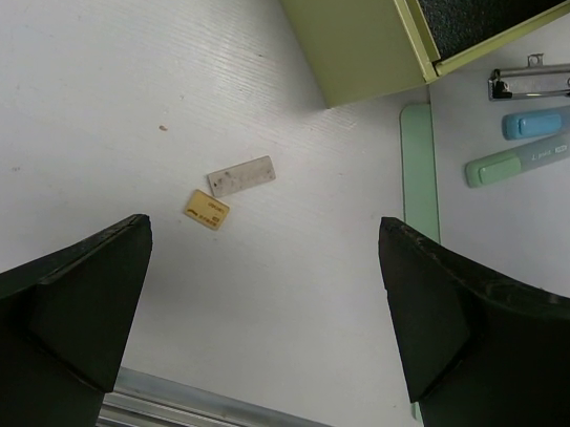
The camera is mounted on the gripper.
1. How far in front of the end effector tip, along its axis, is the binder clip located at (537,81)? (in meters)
0.231 meters.
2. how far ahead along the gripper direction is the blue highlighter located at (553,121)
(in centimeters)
19.6 centimeters.
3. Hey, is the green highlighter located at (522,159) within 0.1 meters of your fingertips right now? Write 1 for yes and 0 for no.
0
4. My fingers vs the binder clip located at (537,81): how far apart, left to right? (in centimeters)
Right by 24.6 centimeters.
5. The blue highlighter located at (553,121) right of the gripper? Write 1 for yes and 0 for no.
1
